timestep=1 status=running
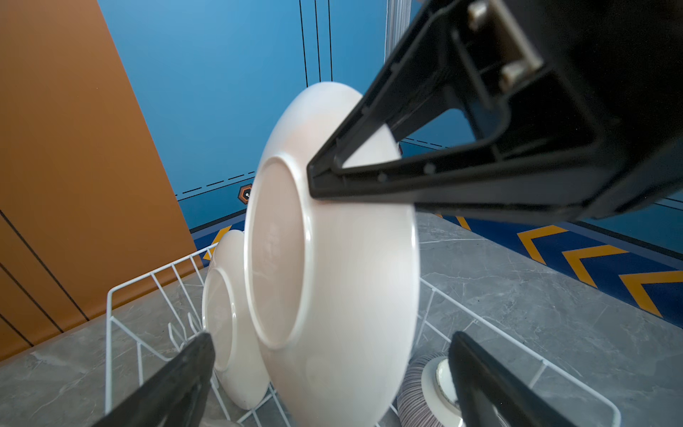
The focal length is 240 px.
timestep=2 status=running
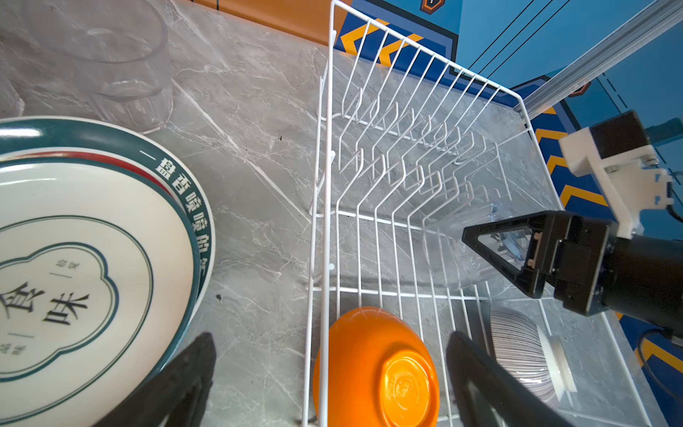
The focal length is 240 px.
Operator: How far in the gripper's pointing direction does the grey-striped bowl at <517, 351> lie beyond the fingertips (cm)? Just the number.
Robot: 9.8
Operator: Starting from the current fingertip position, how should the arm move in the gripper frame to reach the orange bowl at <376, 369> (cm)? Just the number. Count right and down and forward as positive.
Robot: [+3.5, +9.4, +4.9]
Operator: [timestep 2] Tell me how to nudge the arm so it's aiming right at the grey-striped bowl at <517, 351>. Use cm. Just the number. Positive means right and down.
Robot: [+19.6, +14.9]
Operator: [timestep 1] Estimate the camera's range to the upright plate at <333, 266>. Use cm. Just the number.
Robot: 9.2
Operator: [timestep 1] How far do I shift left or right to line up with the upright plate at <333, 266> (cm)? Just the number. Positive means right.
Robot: +0.1
